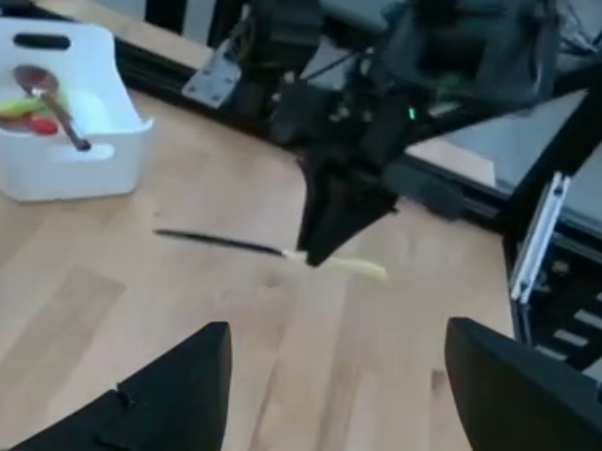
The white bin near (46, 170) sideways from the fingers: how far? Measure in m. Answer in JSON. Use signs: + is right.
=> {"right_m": -0.220}
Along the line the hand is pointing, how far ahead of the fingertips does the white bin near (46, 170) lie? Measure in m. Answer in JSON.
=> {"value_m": 0.352}
